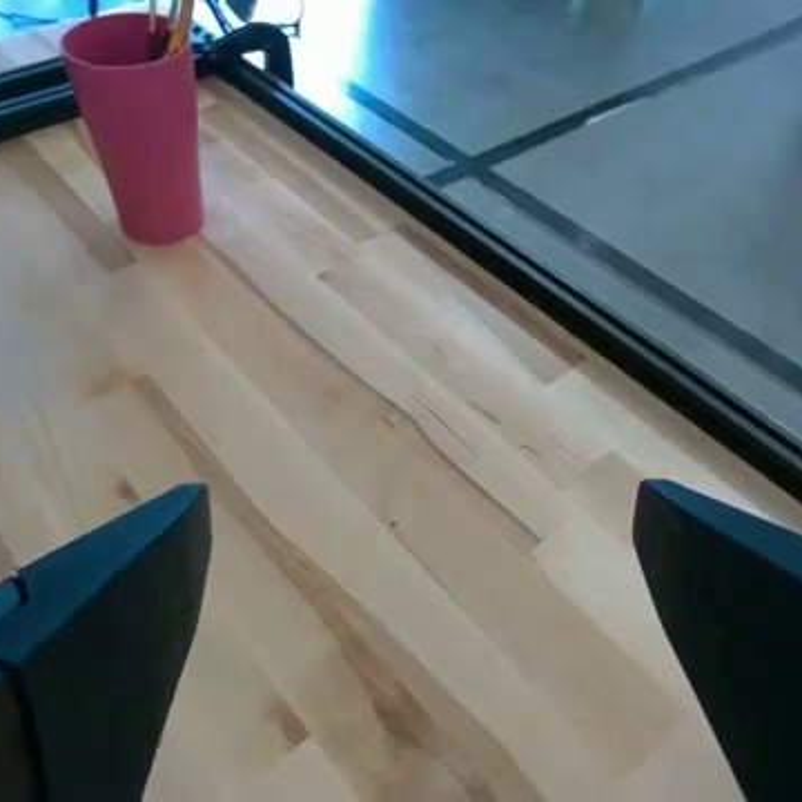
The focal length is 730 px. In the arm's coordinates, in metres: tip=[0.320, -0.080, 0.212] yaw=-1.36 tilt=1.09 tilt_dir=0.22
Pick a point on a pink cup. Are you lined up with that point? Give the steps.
Pink cup: at (137, 90)
Spot straight below the gripper: below the picture
Gap right in the picture ≈ -0.148 m
Gap up in the picture ≈ 0.349 m
Picture right, in the arm's axes = (cos(yaw), sin(yaw)) = (cos(-1.36), sin(-1.36)) = (0.209, -0.978)
Picture up, in the arm's axes = (-sin(yaw), cos(yaw)) = (0.978, 0.209)
Move = gap right × picture right + gap up × picture up = -0.148 × (0.209, -0.978) + 0.349 × (0.978, 0.209) = (0.310, 0.218) m
Goal = tip + move = (0.320, -0.080) + (0.310, 0.218) = (0.630, 0.138) m
Distance to move = √(0.310² + 0.218²) = 0.379 m
Lined up (within 0.02 m)? 0.379 ≥ 0.02, so no
